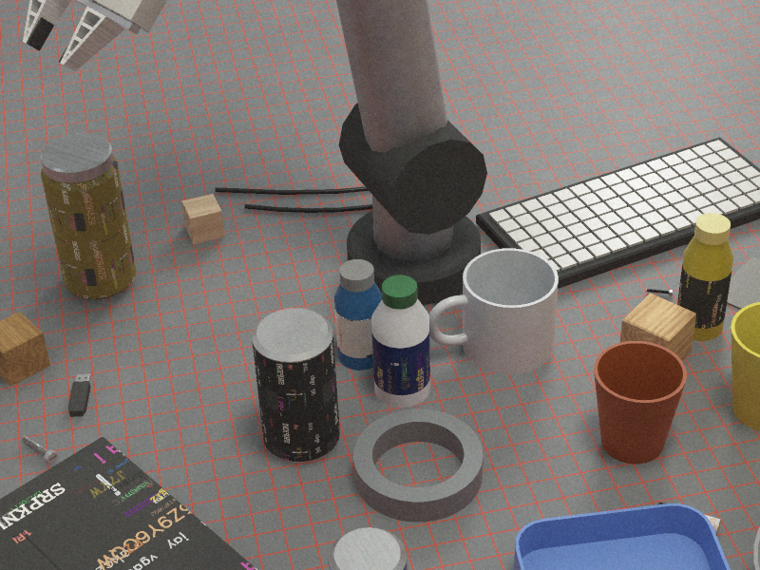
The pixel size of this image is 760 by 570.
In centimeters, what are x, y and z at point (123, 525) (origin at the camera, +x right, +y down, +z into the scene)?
(-20.3, 19.1, 115.9)

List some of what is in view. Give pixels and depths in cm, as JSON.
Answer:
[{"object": "jar", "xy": [87, 215], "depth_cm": 134.7}]

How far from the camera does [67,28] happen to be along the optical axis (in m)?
1.839

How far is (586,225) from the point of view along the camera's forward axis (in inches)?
57.40

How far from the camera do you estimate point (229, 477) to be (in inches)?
48.27

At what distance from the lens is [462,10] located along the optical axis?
1845 millimetres

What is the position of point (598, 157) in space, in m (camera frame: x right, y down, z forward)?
(0.237, -0.138, 1.580)

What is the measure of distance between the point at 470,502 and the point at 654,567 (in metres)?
0.157

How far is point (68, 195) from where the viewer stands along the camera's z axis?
1332mm

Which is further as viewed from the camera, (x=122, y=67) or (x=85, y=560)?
(x=122, y=67)

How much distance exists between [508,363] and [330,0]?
740mm

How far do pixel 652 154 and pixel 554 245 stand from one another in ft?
0.718

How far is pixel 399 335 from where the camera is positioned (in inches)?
48.57

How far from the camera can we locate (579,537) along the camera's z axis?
114.9cm

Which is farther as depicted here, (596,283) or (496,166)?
(496,166)

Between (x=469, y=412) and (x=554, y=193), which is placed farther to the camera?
(x=554, y=193)

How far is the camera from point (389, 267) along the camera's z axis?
1385 mm

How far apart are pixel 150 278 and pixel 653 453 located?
0.525 m
